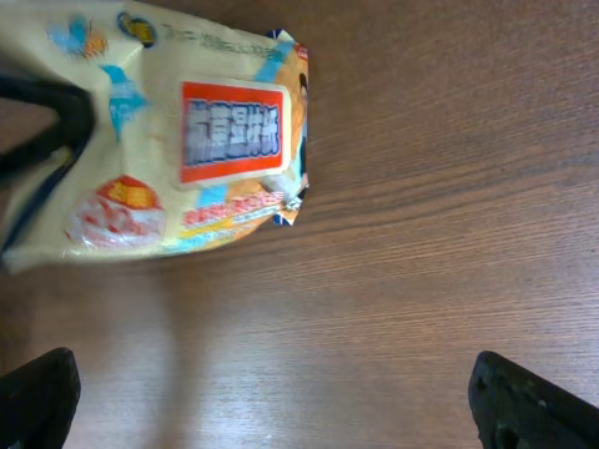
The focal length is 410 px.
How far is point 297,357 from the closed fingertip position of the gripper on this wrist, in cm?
25.7

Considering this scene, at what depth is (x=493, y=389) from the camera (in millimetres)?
88

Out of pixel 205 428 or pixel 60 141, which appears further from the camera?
pixel 205 428

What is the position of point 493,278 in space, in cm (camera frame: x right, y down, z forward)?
(12.5, 3.5, 26.9)

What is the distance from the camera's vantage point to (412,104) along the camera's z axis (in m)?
0.261

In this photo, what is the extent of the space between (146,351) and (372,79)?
1.100 ft

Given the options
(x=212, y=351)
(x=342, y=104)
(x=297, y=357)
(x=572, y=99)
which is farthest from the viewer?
(x=212, y=351)

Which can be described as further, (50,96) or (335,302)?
(335,302)

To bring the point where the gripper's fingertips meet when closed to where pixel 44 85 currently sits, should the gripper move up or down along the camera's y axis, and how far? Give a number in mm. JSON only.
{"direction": "up", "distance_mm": 90}

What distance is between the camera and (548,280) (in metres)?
0.257

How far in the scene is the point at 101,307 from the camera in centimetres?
41.8

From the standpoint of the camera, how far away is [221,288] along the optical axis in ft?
1.155

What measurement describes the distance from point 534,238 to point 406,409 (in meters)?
0.158

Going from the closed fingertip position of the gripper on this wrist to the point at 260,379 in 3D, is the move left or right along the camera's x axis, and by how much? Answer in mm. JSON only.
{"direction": "left", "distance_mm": 29}

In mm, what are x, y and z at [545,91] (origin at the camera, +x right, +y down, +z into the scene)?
(138, -75, 235)

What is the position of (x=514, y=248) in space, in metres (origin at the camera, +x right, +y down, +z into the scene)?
(0.133, 0.015, 0.260)

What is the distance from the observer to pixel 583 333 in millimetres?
258

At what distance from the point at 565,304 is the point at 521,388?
0.216 meters

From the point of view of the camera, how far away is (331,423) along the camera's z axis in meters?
0.343

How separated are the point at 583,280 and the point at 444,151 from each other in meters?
0.111

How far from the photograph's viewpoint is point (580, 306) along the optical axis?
25.4 centimetres

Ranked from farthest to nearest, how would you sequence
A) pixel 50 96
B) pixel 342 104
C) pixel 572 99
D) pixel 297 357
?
pixel 297 357 → pixel 342 104 → pixel 572 99 → pixel 50 96

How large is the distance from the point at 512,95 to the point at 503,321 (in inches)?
5.59

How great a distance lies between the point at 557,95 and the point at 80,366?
51.6cm

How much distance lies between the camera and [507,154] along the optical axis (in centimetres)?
24.9

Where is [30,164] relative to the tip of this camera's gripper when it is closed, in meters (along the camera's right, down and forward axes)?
(-0.105, -0.060, 0.065)
